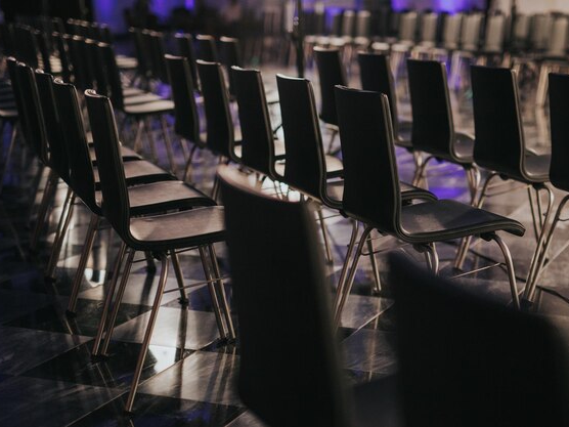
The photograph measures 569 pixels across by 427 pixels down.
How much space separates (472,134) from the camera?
473 centimetres

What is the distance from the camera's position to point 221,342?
3.26 meters

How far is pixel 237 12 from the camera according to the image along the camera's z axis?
1591cm

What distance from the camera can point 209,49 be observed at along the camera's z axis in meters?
6.36

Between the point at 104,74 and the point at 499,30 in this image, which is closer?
the point at 104,74

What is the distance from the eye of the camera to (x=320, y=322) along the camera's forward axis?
145cm

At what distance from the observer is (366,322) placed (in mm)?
3441

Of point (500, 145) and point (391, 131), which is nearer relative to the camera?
point (391, 131)

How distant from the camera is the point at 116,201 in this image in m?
2.90

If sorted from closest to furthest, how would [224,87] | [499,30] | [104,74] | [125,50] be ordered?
1. [224,87]
2. [104,74]
3. [499,30]
4. [125,50]

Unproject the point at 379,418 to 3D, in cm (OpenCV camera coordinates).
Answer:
(20, 43, 173)

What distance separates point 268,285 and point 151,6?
18.4m

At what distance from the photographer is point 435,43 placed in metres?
11.6

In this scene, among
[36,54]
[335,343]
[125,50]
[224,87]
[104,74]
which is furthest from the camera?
[125,50]

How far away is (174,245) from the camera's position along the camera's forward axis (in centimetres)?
285

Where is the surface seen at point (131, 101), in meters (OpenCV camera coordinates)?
(-1.16, -0.85, 6.24)

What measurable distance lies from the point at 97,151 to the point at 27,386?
880 mm

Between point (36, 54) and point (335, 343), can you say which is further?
point (36, 54)

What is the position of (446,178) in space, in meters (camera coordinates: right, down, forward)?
(1.20, -0.26, 6.05)

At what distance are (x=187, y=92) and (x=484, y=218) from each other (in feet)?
7.21

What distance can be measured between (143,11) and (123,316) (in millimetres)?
13077

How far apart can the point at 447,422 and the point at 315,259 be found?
0.34m

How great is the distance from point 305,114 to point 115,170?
0.83 m
